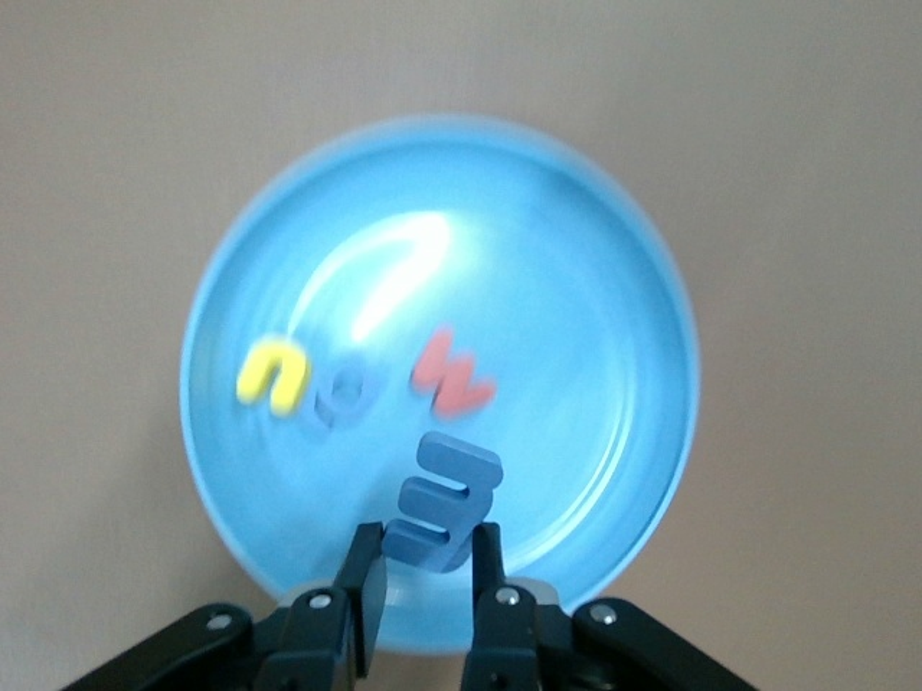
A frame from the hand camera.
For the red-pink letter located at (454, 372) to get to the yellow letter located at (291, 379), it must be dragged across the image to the left.
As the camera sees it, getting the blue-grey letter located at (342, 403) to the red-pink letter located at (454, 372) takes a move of 1.7 inches to the right, 0.5 inches up and 0.2 inches forward.
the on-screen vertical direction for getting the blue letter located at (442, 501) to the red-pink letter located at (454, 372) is up
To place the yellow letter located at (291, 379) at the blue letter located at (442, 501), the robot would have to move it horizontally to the right in the image.
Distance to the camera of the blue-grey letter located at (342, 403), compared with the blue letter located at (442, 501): farther.
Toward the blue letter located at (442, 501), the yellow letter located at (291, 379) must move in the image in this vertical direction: down.
